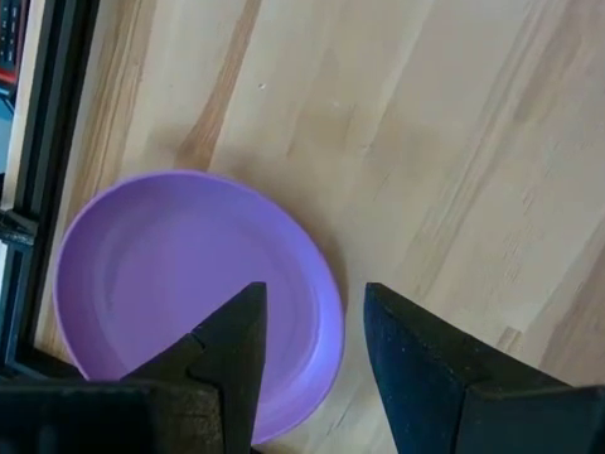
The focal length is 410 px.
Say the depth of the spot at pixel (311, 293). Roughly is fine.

26 cm

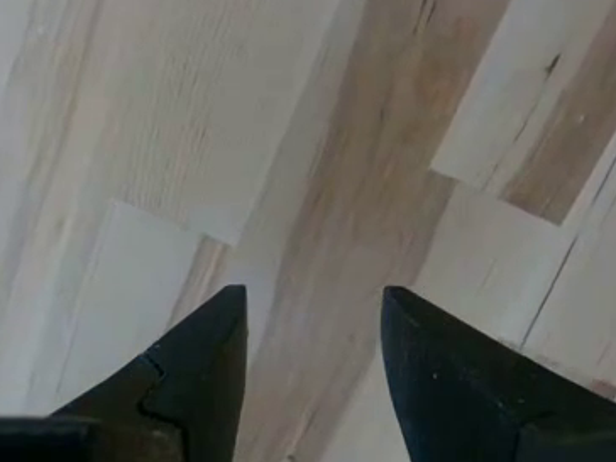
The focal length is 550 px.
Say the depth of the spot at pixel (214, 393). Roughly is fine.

7 cm

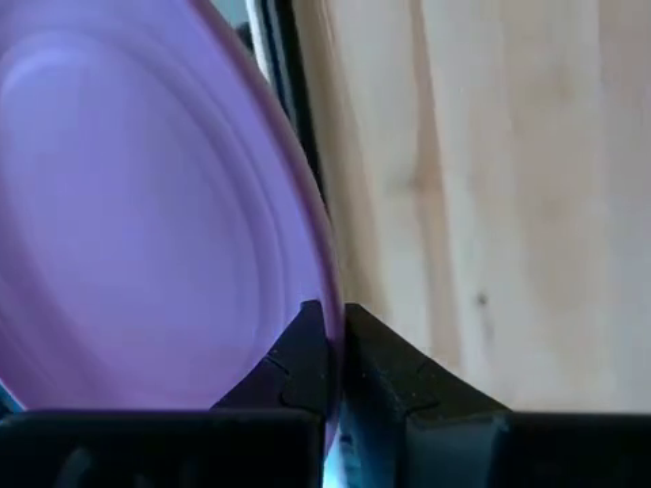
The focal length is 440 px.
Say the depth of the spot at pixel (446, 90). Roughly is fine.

28 cm

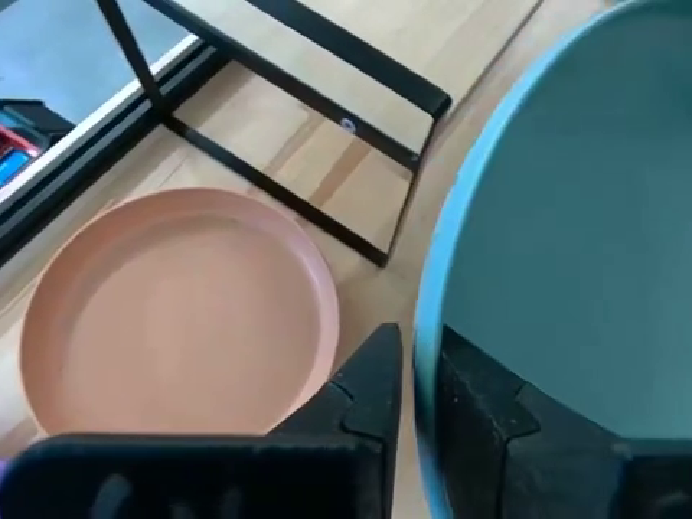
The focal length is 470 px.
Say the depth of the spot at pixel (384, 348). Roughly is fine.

9 cm

